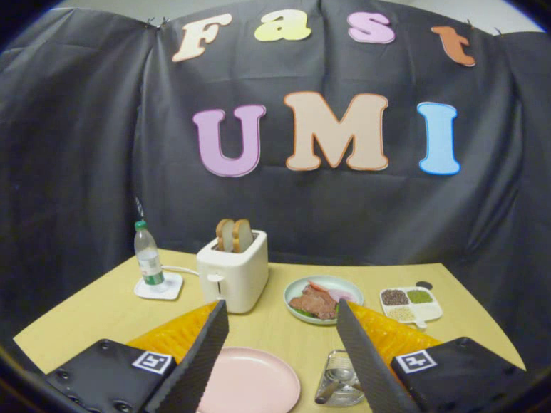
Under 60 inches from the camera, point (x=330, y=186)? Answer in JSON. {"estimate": true}
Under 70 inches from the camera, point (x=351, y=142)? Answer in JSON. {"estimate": true}
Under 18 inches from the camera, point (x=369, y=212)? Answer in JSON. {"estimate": false}
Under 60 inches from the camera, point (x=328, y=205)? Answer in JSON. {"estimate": true}
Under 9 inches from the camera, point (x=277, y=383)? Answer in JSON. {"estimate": false}
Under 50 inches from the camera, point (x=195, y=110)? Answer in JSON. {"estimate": true}
